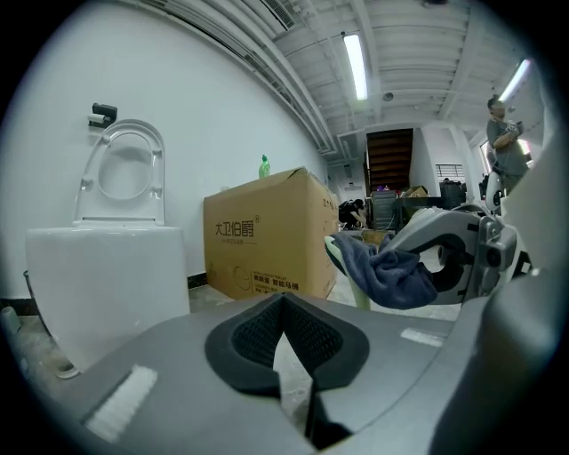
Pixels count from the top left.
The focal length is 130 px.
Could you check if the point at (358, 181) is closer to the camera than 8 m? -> yes
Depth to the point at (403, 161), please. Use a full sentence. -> The camera is separated from the point at (403, 161) by 2.75 m.
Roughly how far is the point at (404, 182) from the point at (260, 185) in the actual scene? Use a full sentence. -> The Euclidean distance from the point at (404, 182) to the point at (260, 185) measures 4.67 m.
